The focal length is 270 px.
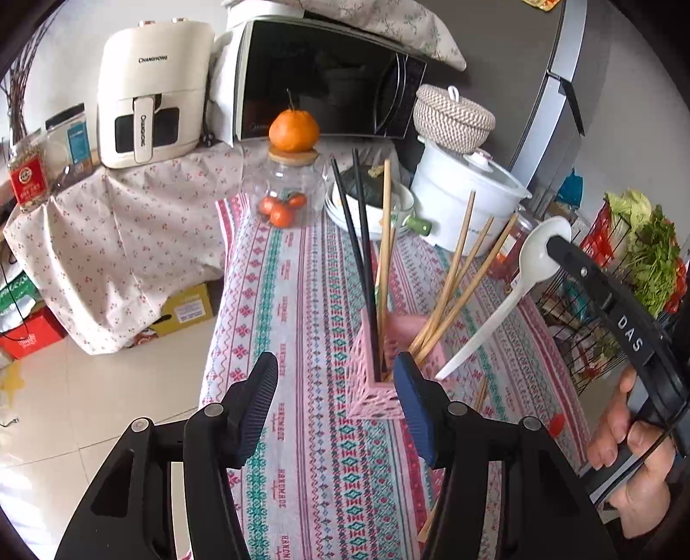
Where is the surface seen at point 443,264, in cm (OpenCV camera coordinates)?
(20.4, -5.1, 47.8)

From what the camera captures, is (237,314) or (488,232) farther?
(488,232)

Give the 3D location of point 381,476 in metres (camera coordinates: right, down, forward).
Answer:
(0.045, 0.188, 0.217)

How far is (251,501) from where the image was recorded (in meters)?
0.177

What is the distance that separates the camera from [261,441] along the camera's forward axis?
22.2cm

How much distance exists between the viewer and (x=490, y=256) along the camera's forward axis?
0.197 metres

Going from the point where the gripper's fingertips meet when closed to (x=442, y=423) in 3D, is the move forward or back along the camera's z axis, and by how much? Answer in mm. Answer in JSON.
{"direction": "back", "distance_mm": 59}

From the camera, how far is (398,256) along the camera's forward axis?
0.463 meters

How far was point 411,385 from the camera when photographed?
9.1 cm

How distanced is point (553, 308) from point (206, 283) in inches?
35.37

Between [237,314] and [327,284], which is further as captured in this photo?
[327,284]

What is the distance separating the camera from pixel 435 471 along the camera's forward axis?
8.83 inches

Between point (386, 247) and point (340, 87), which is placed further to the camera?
point (340, 87)

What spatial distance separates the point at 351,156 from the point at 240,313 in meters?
0.529

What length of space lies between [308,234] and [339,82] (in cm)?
34.1

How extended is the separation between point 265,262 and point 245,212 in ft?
0.550

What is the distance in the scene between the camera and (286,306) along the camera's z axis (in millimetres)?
339

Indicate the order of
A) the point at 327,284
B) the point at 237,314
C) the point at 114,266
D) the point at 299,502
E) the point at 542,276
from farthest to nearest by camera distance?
the point at 114,266 > the point at 327,284 > the point at 237,314 > the point at 299,502 > the point at 542,276

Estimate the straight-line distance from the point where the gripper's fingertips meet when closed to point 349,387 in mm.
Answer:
160

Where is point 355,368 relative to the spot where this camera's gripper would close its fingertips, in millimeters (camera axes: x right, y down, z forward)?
(18, 39, 116)

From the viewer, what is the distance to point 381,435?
24.9cm

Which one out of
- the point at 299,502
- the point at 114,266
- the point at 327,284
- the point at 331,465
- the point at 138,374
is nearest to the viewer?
the point at 299,502

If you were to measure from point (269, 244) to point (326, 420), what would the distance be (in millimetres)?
282

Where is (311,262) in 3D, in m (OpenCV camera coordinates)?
(-0.039, -0.042, 0.402)

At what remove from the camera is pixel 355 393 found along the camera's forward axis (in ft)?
0.767

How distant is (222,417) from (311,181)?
479 millimetres

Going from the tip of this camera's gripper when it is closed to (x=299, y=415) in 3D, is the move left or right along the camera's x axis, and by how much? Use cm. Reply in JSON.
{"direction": "left", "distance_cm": 3.9}
